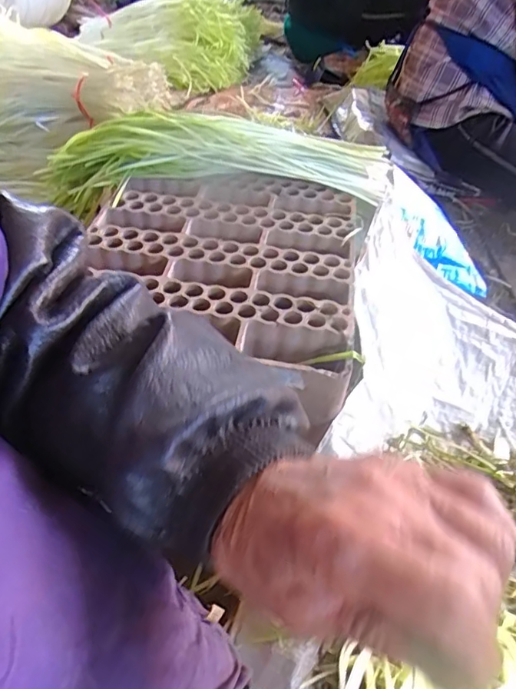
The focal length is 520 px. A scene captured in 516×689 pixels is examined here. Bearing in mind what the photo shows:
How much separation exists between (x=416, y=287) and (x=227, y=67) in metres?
1.214

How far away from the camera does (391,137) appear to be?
3.981ft

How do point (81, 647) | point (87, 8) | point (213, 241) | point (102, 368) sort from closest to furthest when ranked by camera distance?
1. point (81, 647)
2. point (102, 368)
3. point (213, 241)
4. point (87, 8)

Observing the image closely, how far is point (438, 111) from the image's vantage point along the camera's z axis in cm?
108.8

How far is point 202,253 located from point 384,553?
1.653ft

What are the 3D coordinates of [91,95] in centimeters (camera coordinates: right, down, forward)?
(-30.4, -45.4, 95.6)

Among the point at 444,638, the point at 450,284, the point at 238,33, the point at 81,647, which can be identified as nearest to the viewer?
the point at 444,638

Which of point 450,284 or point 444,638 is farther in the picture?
point 450,284

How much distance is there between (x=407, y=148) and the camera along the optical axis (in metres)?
1.175

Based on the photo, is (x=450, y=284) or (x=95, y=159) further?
(x=450, y=284)

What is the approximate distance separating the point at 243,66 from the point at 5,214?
171.4 cm

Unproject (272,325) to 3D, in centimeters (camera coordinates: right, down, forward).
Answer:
(1.6, -1.9, 54.2)

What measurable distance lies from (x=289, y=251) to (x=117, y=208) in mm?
239

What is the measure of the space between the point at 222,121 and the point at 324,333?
0.371 meters

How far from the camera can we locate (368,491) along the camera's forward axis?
0.568 feet

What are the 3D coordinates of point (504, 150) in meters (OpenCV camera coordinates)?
(0.502, -0.394, 1.063)

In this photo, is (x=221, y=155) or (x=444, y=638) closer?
(x=444, y=638)

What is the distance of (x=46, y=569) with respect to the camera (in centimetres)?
19.5

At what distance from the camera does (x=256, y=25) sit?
6.959 ft

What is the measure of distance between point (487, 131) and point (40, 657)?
1.297 m

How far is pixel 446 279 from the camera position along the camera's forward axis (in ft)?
2.919

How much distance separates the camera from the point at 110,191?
0.723 m

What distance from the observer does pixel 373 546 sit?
0.159 m
